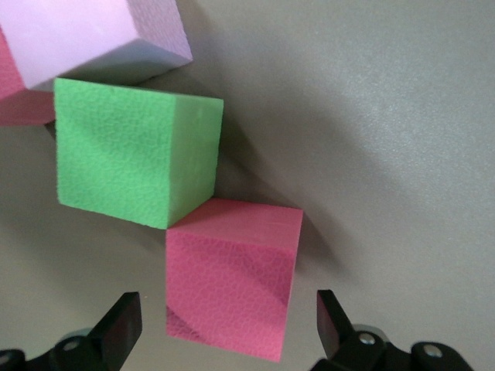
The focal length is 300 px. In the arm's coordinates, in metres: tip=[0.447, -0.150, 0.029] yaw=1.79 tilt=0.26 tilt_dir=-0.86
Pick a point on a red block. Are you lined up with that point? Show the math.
Red block: pixel (232, 278)
Going straight down, the gripper lands at: (229, 295)
Gap right in the image ≈ 0.010 m
Gap up in the image ≈ 0.025 m
Image right, in the arm's axes = (cos(yaw), sin(yaw)) = (cos(1.79), sin(1.79)) = (-0.217, 0.976)
Image up, in the arm's axes = (-sin(yaw), cos(yaw)) = (-0.976, -0.217)
Move = gap right · image right + gap up · image up = 0.010 · (-0.217, 0.976) + 0.025 · (-0.976, -0.217) = (-0.027, 0.004) m
New position = tip + move = (0.447, -0.150) + (-0.027, 0.004) = (0.420, -0.146) m
Length of the move = √((-0.027)² + 0.004²) = 0.027 m
Lined up (within 0.02 m)? 0.027 ≥ 0.02, so no
